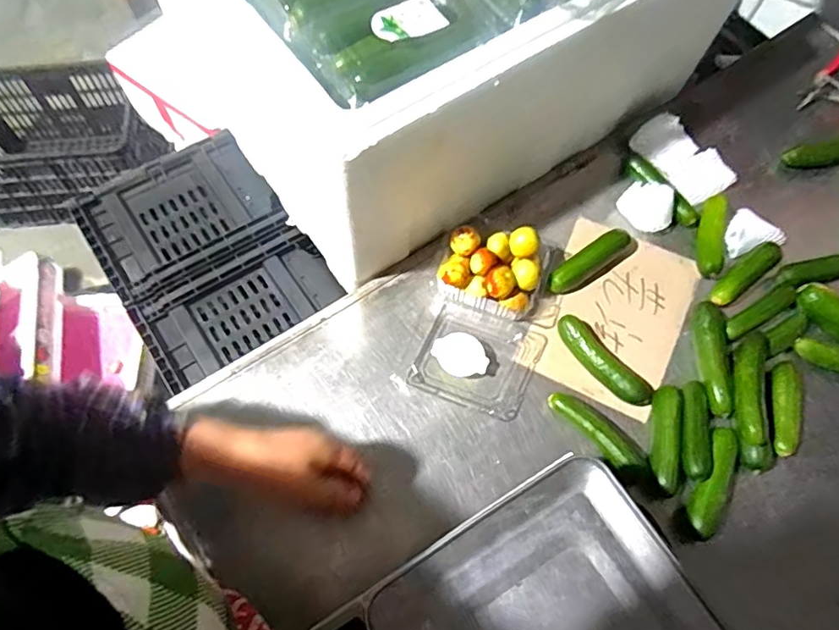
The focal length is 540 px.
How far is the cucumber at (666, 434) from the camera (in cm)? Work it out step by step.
Opposite edges: (667, 385), (666, 496)
Real span ≈ 12.0 cm
Apparent span = √((667 - 666)² + (496 - 385)²) = 111 px
Depth = focal length × real span / apparent span = 540 × 12.0 / 111 = 58.4 cm
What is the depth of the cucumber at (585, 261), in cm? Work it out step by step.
Opposite edges: (547, 290), (631, 236)
Real span ≈ 12.6 cm
Apparent span = √((631 - 547)² + (290 - 236)²) = 100 px
Depth = focal length × real span / apparent span = 540 × 12.6 / 100 = 68.0 cm
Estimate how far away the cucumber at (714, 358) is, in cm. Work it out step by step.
Opposite edges: (705, 299), (718, 416)
Real span ≈ 13.6 cm
Apparent span = √((718 - 705)² + (416 - 299)²) = 118 px
Depth = focal length × real span / apparent span = 540 × 13.6 / 118 = 62.2 cm
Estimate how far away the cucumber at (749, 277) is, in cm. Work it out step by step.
Opposite edges: (710, 302), (778, 244)
Real span ≈ 11.0 cm
Apparent span = √((778 - 710)² + (302 - 244)²) = 89 px
Depth = focal length × real span / apparent span = 540 × 11.0 / 89 = 66.7 cm
